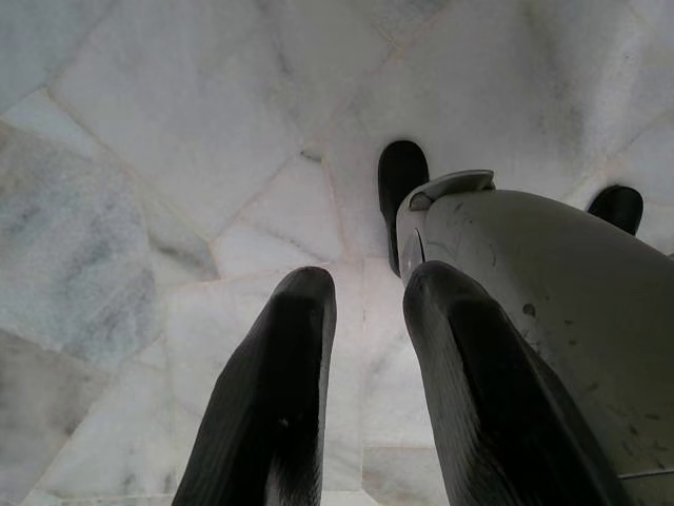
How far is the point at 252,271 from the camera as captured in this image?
2.151 feet

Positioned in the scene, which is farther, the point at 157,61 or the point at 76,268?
the point at 76,268

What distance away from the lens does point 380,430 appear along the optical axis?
69.8cm

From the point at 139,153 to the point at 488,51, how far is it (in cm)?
51.2

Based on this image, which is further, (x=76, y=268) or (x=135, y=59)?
(x=76, y=268)

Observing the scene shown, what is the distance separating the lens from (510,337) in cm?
6.8

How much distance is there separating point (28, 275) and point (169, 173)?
0.290m

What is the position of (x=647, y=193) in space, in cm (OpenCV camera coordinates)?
(43.6, -8.4, 60.5)

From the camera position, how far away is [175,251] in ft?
2.148

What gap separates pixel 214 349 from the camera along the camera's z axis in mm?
688

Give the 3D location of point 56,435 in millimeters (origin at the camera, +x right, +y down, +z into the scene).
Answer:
(-492, 317, 737)

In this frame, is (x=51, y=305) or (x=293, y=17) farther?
(x=51, y=305)

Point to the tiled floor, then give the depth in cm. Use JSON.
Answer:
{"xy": [159, 158], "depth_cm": 62.3}

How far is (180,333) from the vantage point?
685 mm

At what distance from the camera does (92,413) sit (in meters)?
0.724

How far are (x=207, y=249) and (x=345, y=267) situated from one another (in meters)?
0.212

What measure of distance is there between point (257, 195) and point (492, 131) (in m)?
0.346

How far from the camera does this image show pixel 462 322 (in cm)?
7.0
